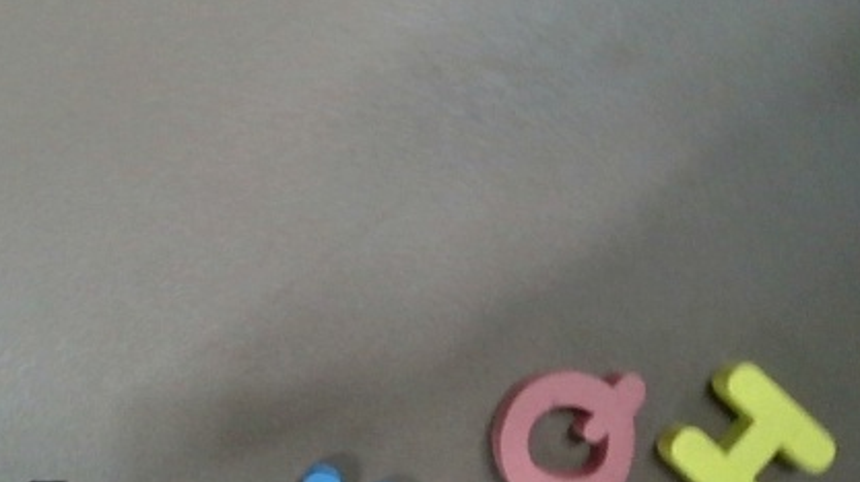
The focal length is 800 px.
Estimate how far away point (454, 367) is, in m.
0.192
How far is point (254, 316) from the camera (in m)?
0.190
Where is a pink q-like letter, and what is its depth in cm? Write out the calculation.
Location: (605, 404)
Edges: (491, 439), (634, 439)
Apparent size = 634 - 491 = 143 px
True size ≈ 3.3 cm
Depth = focal length · true size / apparent size = 800 · 3.3 / 143 = 18.5 cm
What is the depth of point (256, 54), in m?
0.192
